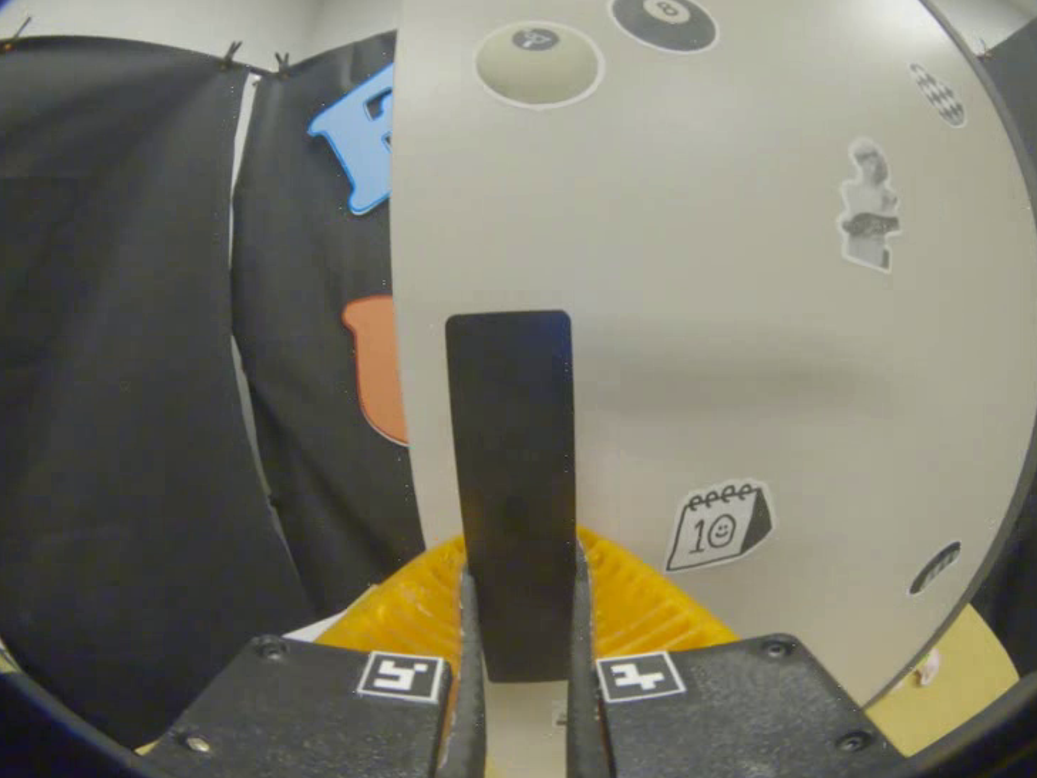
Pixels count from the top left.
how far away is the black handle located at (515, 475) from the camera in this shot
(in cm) Roughly 11.7 centimeters.
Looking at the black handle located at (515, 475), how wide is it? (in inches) Roughly 1.2 inches.
